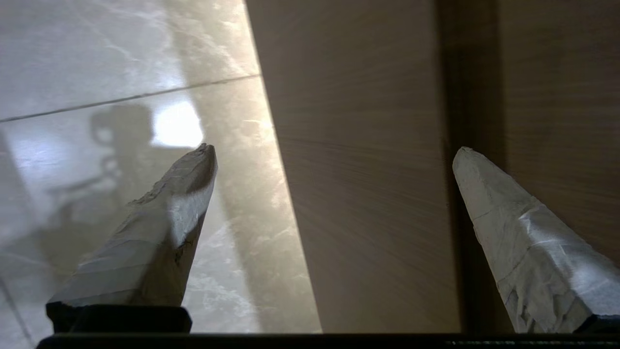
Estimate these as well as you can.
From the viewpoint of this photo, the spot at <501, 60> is 11.7 centimetres away.
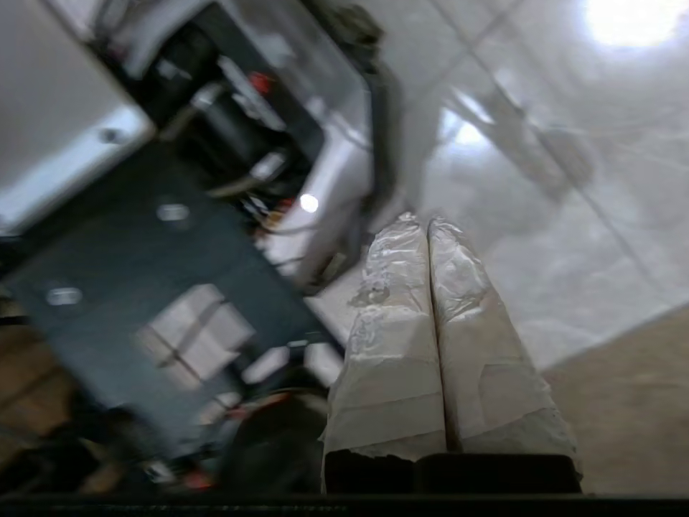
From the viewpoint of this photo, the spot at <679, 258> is 73.7 centimetres away.
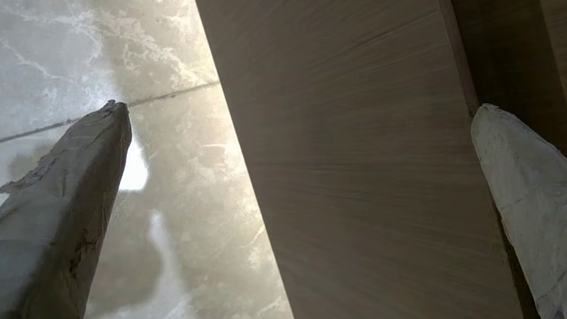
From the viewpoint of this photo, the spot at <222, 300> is 60.4 centimetres away.
